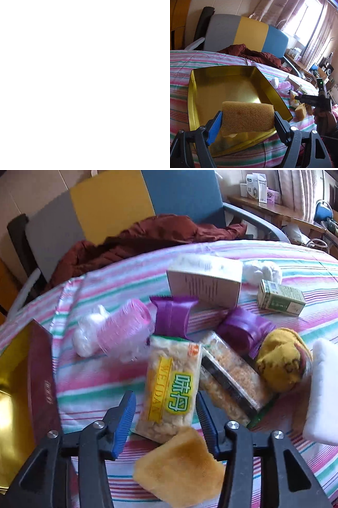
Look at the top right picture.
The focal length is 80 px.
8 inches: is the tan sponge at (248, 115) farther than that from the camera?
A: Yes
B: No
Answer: B: No
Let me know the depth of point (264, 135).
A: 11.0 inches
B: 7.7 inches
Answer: B: 7.7 inches
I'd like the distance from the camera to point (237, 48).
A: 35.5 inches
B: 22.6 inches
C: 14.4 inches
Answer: B: 22.6 inches
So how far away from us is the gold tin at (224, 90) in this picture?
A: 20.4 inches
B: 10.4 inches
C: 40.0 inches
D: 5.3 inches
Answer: B: 10.4 inches
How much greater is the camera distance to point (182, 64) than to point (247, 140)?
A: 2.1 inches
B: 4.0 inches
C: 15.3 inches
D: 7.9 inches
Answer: B: 4.0 inches
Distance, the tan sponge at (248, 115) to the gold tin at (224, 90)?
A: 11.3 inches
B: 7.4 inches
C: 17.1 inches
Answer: B: 7.4 inches
